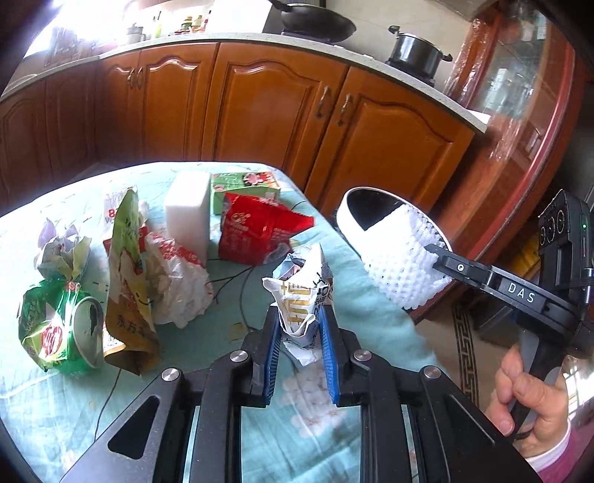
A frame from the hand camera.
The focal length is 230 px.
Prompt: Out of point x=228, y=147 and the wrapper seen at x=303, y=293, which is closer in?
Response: the wrapper seen at x=303, y=293

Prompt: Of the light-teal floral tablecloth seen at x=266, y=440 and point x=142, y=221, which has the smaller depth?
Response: the light-teal floral tablecloth seen at x=266, y=440

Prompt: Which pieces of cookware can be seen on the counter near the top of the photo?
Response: A dark frying pan and a metal cooking pot can be seen there.

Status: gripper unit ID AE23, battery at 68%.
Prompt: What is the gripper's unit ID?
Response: The gripper's unit ID is AE23.

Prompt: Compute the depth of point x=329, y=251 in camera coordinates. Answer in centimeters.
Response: around 28.7 cm

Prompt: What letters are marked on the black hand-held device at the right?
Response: The letters DAS are marked on it in white.

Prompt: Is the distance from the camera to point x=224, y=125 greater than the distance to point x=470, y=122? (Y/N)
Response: Y

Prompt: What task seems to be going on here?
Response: Someone seems to be clearing rubbish off the table with hand-held grippers, probably into the bin beside it.

